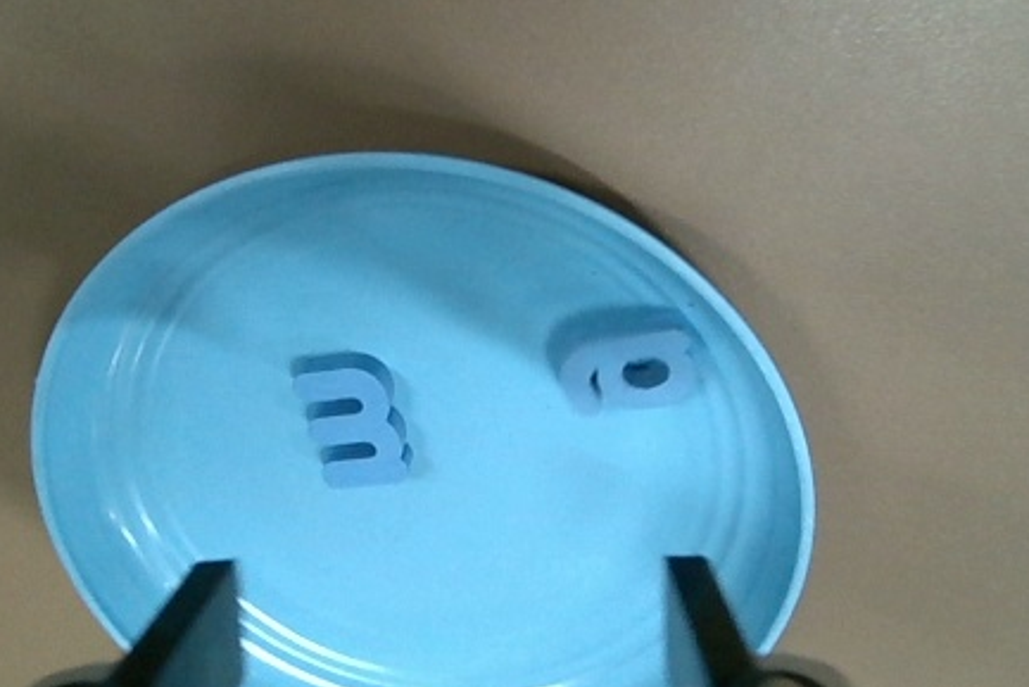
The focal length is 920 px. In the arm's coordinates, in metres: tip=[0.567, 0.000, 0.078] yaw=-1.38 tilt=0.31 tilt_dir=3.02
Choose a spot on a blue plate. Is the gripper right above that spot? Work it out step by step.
Blue plate: pixel (452, 609)
Going straight down, the gripper lands at: (497, 370)
Gap right in the picture ≈ -0.013 m
Gap up in the picture ≈ -0.080 m
Picture right, in the arm's axes = (cos(yaw), sin(yaw)) = (cos(-1.38), sin(-1.38)) = (0.190, -0.982)
Picture up, in the arm's axes = (-sin(yaw), cos(yaw)) = (0.982, 0.190)
Move = gap right * picture right + gap up * picture up = -0.013 * (0.190, -0.982) + (-0.080) * (0.982, 0.190) = (-0.081, -0.002) m
Goal = tip + move = (0.567, 0.000) + (-0.081, -0.002) = (0.486, -0.002) m
Length of the move = sqrt((-0.081)^2 + (-0.002)^2) = 0.081 m
Lined up (within 0.02 m)? 0.081 >= 0.02, so no
